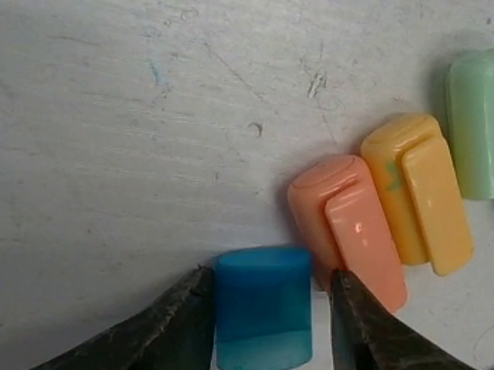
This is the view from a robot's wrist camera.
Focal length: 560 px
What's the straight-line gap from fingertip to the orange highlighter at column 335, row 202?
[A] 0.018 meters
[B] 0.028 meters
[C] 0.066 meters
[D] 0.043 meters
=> B
